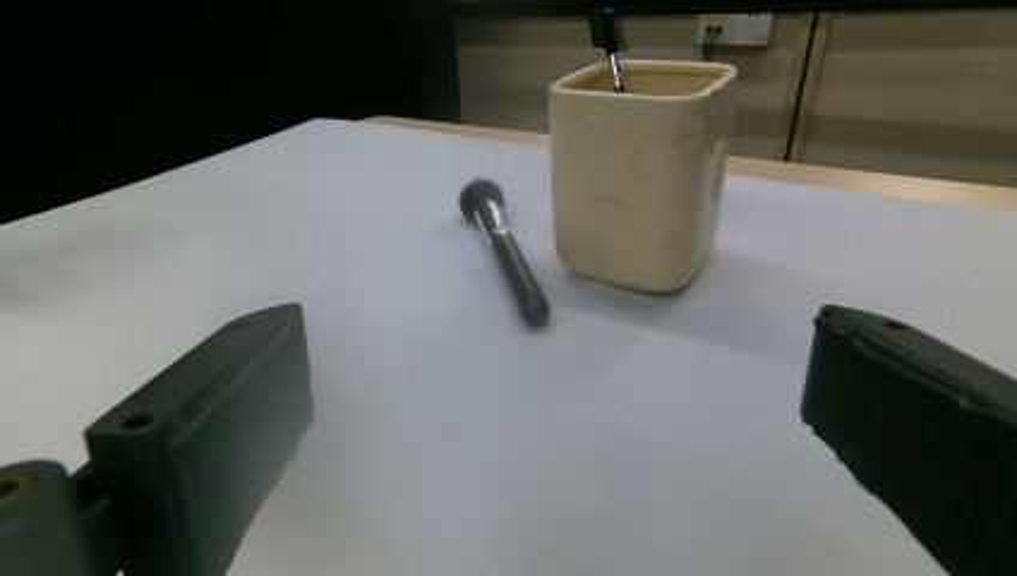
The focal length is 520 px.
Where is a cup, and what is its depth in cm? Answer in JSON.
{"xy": [641, 138], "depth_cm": 24.1}
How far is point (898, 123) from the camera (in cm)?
123.9
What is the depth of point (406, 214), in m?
0.412
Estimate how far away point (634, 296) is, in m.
0.292
